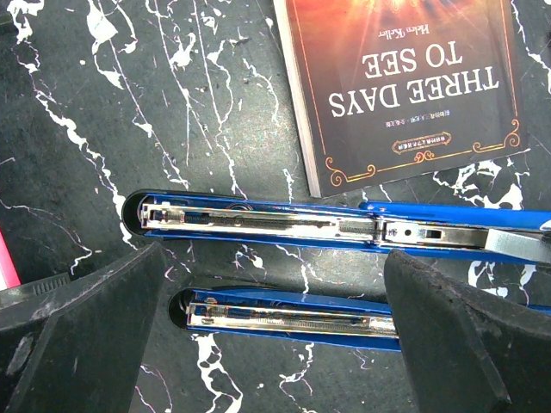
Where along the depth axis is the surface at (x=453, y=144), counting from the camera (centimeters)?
22.9 cm, roughly.
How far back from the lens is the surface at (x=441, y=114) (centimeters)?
22.6 cm or so.
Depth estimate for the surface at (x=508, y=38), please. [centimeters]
The surface at (x=508, y=38) sits about 22.8 cm away.
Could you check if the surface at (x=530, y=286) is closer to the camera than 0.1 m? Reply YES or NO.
NO
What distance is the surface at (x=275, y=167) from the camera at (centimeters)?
22.9 cm or so.
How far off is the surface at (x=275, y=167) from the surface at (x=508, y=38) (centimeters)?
That's roughly 16.5 cm.
